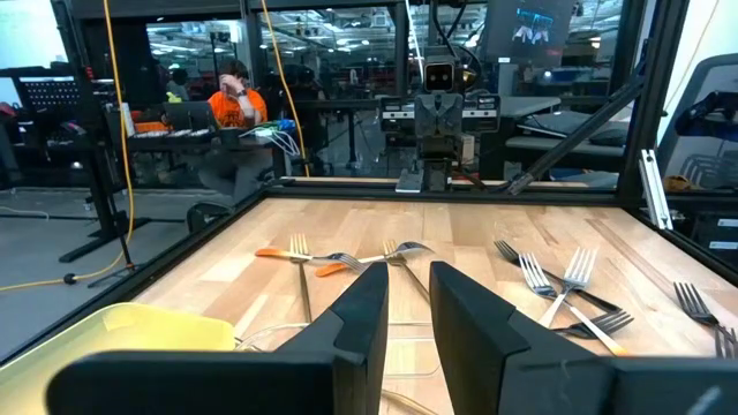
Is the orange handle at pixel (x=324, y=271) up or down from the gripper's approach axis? For pointing at the orange handle at pixel (x=324, y=271), the required vertical shift in the tool frame is down.
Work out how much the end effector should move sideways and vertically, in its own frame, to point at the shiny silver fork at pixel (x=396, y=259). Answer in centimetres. To center the shiny silver fork at pixel (x=396, y=259) on the tool axis, the gripper moves 2.1 cm to the right and 18.5 cm down.
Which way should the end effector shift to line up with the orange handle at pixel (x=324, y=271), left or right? For the orange handle at pixel (x=324, y=271), it's left.
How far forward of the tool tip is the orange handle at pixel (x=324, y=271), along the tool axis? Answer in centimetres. Estimated 33.6 cm.
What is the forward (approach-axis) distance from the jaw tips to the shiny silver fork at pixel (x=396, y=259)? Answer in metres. The shiny silver fork at pixel (x=396, y=259) is 0.370 m ahead.
